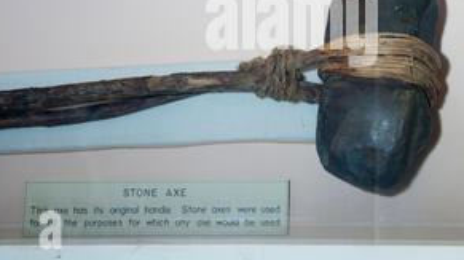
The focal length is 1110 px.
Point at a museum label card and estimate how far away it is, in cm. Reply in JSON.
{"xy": [160, 208], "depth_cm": 73.9}
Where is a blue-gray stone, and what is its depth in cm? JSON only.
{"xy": [377, 107], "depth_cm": 70.4}
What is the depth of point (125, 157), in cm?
76.3
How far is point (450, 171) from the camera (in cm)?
75.9
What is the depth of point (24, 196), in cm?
75.8
